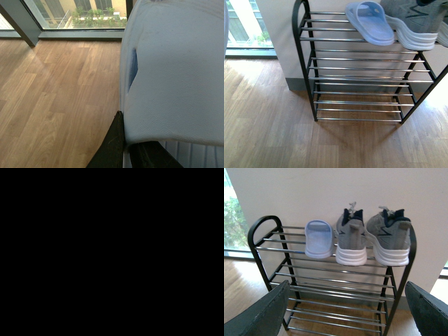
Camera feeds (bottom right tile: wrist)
the point at (338, 197) distance to camera	50.1cm.
depth separation the point at (316, 198) to the point at (399, 326)	23.2cm.
distance from the point at (399, 326) to the point at (316, 198)	76.8cm.
which farther the point at (310, 318) vs the point at (368, 275)	The point at (310, 318).
the point at (437, 327) camera depth	7.2cm.
camera range to the point at (400, 261)	31.6cm.
